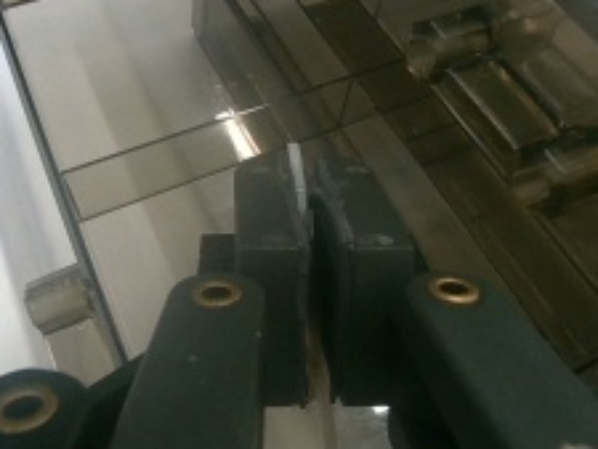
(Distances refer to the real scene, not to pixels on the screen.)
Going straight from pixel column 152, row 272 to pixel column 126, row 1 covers 111 millimetres.
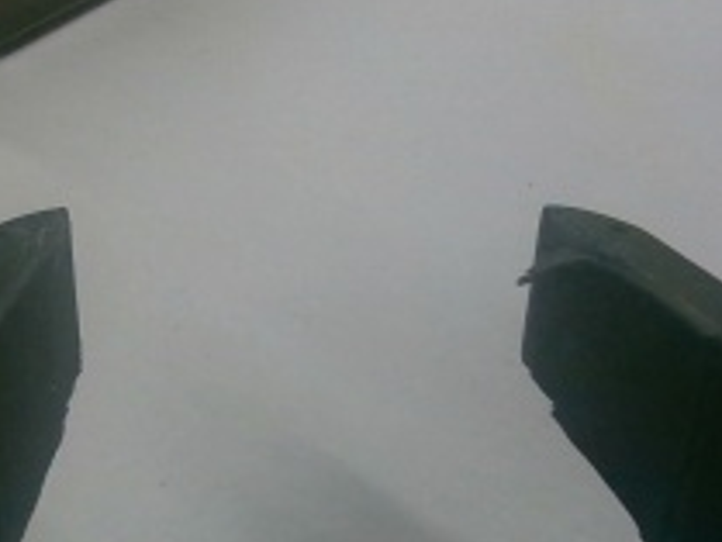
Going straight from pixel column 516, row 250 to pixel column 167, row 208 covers 86 millimetres.
